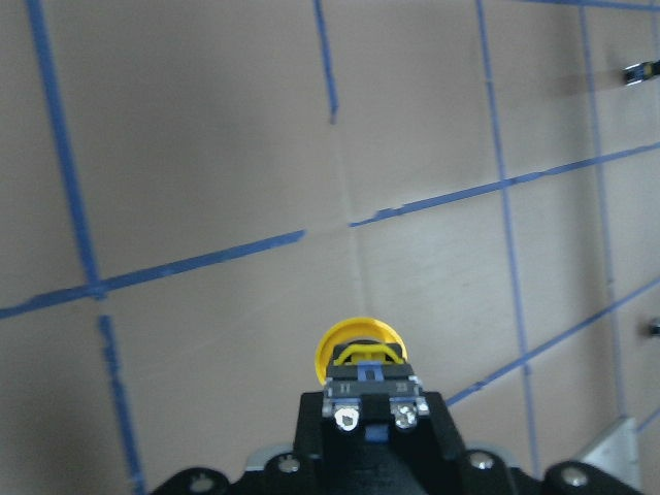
| closer: point (448, 391) or point (234, 257) | point (234, 257) |
| closer: point (505, 30) or point (163, 85) | point (163, 85) |
| closer: point (590, 381) or point (128, 427) | point (128, 427) |
| point (128, 427) to point (163, 85) dist | 28 cm |
| distance from camera to point (138, 232) | 38 cm |
